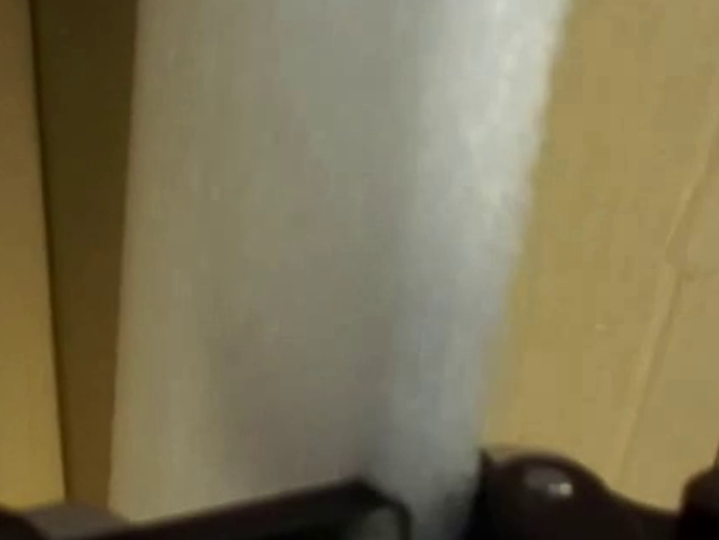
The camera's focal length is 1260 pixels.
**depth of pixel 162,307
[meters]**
0.16 m

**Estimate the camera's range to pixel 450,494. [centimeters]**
13 cm

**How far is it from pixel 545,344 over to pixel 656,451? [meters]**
0.04 m

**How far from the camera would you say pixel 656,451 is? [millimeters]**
292 mm

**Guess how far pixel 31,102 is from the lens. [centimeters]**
25 cm

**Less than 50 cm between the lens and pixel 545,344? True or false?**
true

